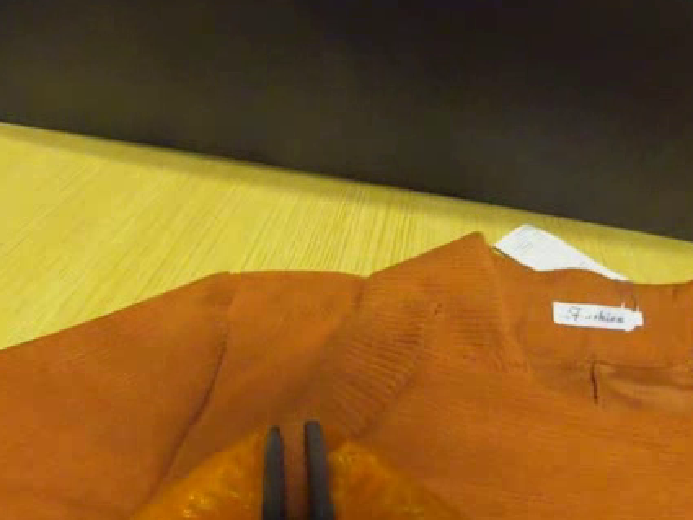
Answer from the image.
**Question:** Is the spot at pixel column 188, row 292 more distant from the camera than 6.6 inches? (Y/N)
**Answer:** Y.

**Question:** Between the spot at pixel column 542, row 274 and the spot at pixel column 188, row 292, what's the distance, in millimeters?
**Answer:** 202 millimeters.

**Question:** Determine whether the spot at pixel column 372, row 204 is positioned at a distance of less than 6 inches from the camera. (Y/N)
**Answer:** N.

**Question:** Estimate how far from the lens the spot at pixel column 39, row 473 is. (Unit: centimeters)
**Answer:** 15.5 centimeters.

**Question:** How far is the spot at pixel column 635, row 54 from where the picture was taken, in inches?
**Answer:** 9.2 inches.

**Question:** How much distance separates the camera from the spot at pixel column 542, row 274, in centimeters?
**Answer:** 30.0 centimeters.

